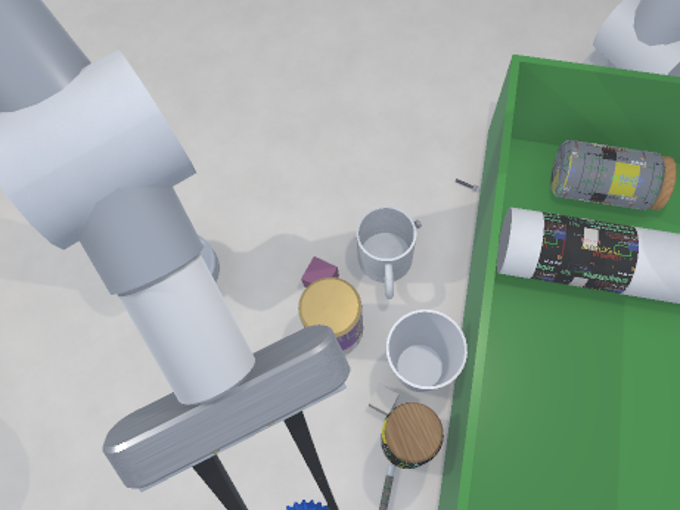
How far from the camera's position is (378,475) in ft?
2.367

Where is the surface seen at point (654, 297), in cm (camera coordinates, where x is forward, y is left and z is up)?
(73.5, -39.5, -5.3)

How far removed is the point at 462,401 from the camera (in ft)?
2.113

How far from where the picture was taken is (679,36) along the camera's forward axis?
28.92 inches

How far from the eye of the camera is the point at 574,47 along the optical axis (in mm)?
938

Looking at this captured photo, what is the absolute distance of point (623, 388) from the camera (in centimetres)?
73.9

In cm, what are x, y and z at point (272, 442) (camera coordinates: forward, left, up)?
(74.3, 8.4, -23.4)

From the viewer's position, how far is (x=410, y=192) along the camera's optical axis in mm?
859

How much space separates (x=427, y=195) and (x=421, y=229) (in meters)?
0.054

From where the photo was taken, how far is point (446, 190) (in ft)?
2.812

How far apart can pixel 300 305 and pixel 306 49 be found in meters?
0.476

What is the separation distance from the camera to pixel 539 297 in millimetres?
789

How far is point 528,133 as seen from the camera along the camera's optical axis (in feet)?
2.818

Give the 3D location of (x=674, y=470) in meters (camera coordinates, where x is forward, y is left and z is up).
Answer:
(0.701, -0.403, -0.260)
